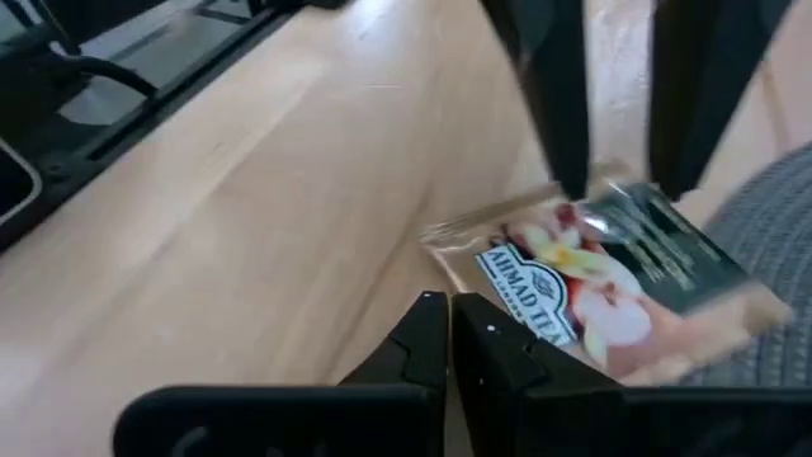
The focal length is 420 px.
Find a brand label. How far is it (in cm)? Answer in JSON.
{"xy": [528, 284], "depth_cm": 11.3}
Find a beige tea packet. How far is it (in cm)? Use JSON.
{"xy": [602, 271], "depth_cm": 11.5}
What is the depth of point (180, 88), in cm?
17.9
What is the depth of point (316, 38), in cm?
20.1
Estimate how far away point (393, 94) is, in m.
0.173
